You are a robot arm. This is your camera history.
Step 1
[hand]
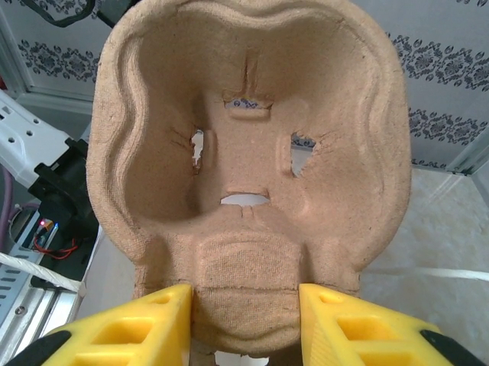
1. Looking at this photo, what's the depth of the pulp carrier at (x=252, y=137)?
137 mm
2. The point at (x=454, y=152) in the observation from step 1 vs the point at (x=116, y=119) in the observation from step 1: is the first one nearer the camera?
no
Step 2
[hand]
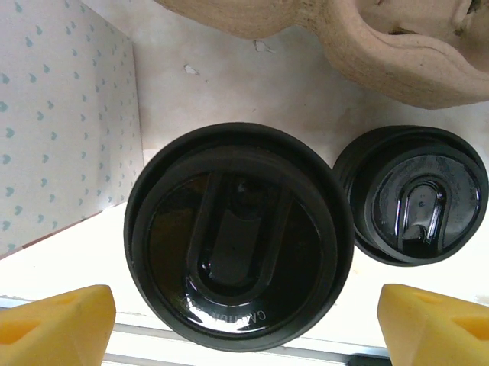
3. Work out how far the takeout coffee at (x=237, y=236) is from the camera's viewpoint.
103 mm
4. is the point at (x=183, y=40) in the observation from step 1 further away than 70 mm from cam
yes
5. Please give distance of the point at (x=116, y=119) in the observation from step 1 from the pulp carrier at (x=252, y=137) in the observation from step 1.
62 mm
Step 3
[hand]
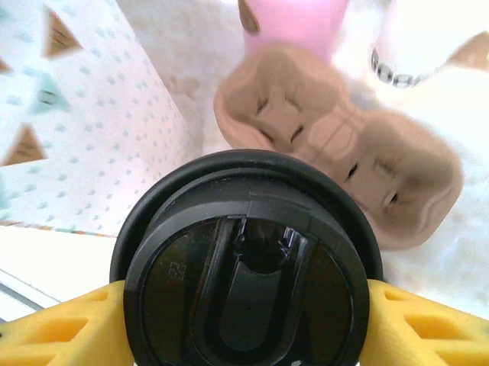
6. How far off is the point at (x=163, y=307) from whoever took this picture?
80 mm
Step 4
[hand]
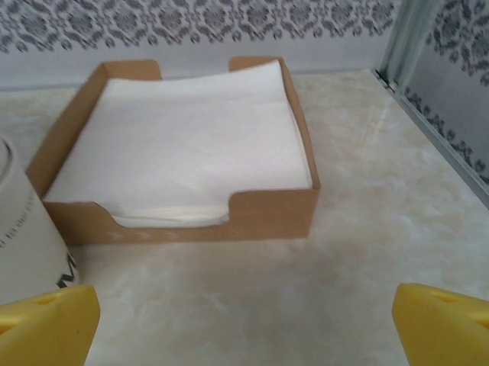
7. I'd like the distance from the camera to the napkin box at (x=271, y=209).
212 mm
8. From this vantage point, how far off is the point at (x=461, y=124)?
370 mm
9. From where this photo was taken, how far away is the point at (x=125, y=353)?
182 mm
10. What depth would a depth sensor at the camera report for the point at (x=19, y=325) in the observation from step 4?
67 mm
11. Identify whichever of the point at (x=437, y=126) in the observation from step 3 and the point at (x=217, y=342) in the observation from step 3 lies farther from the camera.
the point at (x=437, y=126) in the observation from step 3
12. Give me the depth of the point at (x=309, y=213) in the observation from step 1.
122 mm
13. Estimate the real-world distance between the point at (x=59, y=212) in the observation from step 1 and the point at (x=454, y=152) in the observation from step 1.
812 mm
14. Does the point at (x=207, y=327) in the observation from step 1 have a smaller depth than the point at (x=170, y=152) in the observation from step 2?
yes
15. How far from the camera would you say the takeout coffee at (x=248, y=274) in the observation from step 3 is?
79 mm
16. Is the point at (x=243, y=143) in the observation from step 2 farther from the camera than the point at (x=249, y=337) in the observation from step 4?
no
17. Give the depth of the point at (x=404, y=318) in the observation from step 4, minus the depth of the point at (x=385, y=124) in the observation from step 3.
-164 mm
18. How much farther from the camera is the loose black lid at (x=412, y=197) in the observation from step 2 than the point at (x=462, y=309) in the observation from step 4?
100 mm
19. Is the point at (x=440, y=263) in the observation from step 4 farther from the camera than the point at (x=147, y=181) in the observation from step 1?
yes
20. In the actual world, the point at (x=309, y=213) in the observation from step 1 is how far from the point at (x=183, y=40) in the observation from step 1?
82 mm
